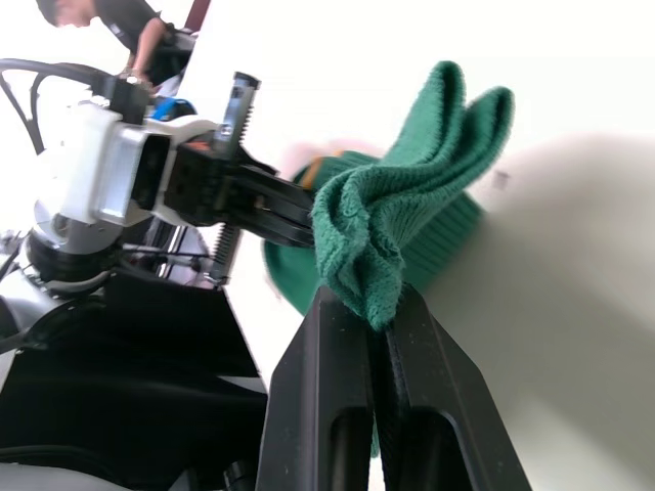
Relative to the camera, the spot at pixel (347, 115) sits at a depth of 0.29 m.
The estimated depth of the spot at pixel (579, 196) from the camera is 0.15 m.
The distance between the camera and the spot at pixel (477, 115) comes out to 0.10 m.
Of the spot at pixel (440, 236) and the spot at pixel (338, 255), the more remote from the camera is the spot at pixel (440, 236).
